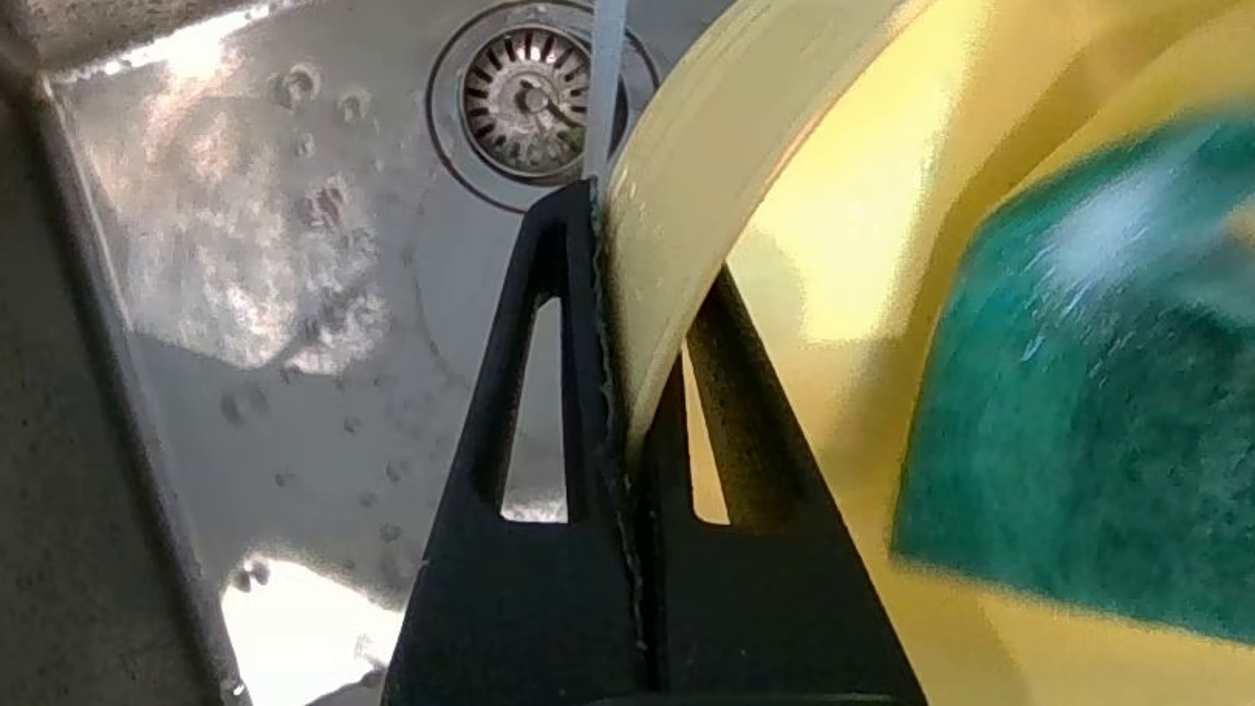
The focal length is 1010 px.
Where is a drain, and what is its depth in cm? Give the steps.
Location: (512, 67)
Edge pixels: (501, 206), (511, 3)
Size in pixels = √((511 - 501)² + (206 - 3)²) = 203 px
Real size ≈ 10.5 cm
Distance from the camera = focal length × real size / size in pixels = 1010 × 10.5 / 203 = 52.2 cm
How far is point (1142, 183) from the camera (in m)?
0.133
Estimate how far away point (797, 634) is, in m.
0.075
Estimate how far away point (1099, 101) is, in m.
0.143
